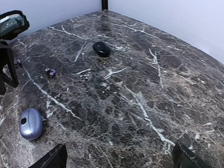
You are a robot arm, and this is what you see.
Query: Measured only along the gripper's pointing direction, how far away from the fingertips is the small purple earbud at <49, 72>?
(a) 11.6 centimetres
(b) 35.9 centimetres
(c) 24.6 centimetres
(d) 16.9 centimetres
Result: c
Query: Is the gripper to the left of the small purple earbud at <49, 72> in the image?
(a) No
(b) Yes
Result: a
